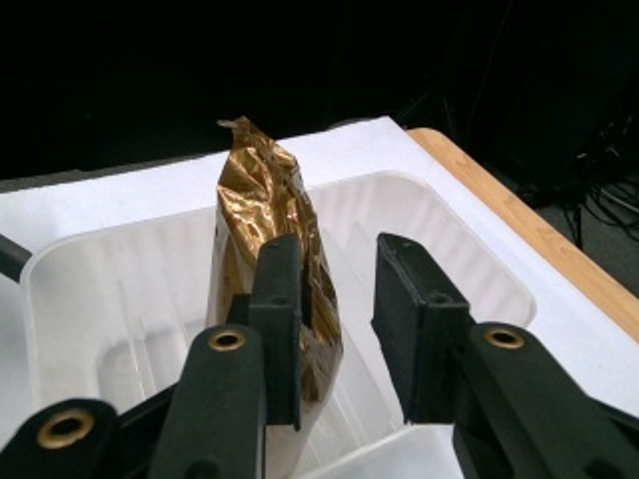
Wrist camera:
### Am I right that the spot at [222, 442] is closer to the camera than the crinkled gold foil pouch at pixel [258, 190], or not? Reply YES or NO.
YES

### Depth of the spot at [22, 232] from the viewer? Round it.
13 in

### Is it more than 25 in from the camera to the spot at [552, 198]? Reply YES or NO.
YES

